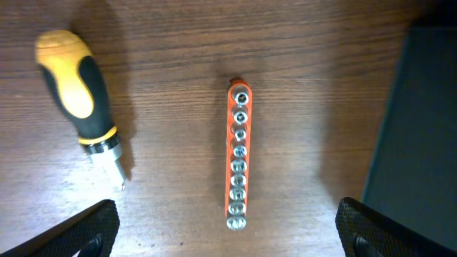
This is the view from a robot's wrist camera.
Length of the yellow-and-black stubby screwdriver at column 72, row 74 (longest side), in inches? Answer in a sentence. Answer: Measured end to end, the yellow-and-black stubby screwdriver at column 72, row 74 is approximately 4.4 inches.
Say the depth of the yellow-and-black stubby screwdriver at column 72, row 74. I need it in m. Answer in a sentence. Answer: Along the camera's viewing axis, the yellow-and-black stubby screwdriver at column 72, row 74 is 0.125 metres out.
